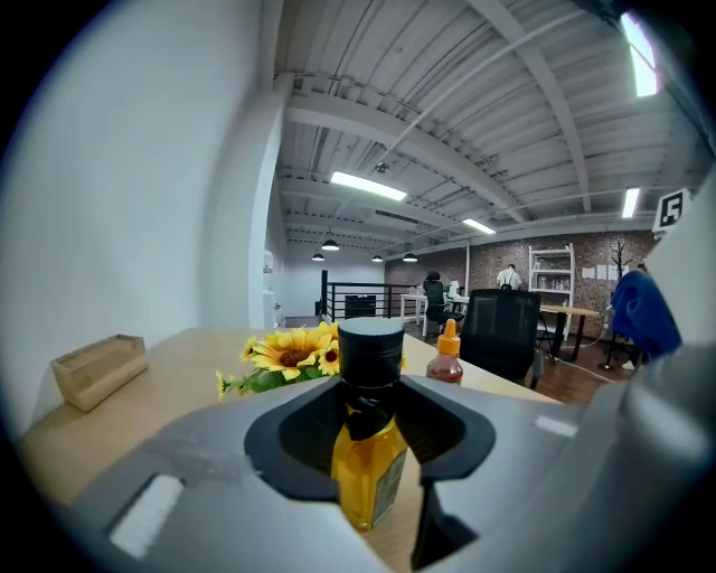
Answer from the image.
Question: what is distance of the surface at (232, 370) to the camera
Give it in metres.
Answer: 0.35 m

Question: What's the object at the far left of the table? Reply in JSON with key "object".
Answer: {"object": "wooden box"}

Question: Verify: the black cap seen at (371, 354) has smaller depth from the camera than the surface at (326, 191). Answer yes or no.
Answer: Yes

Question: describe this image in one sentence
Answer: A wrist-mounted fisheye view of a gripper holding a bottle of yellow liquid over a wooden table, with an open office in the background.

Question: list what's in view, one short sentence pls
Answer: There's a gripper, a bottle with yellow liquid, sunflowers, an orange-topped bottle, a wooden box, a table, office chairs, shelves and ceiling lights.

